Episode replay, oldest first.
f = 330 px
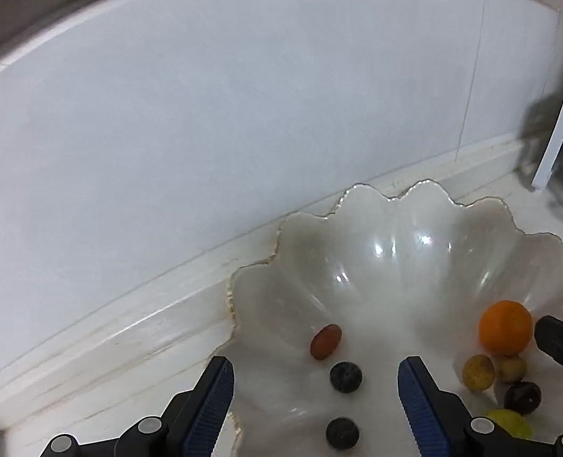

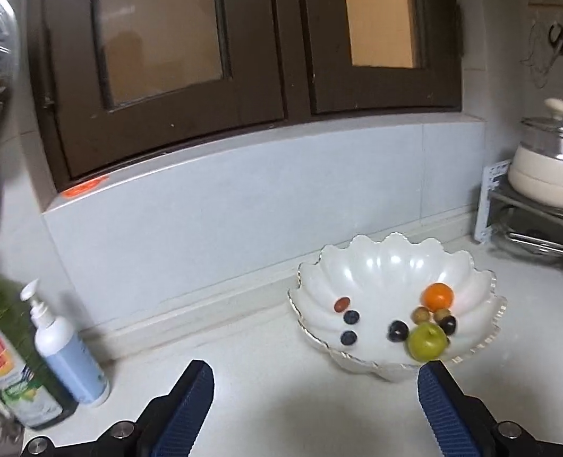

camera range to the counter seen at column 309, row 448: 0.278 m.
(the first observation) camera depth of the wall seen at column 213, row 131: 0.188 m.
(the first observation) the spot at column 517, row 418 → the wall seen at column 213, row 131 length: 0.263 m.
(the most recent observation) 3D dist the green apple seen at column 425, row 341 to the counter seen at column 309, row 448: 0.178 m.
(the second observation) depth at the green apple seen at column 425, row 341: 0.329 m.
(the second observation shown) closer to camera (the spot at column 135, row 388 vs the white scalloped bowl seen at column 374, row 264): The spot at column 135, row 388.
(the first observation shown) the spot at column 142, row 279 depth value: 0.227 m.
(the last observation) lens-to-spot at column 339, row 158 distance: 0.474 m.
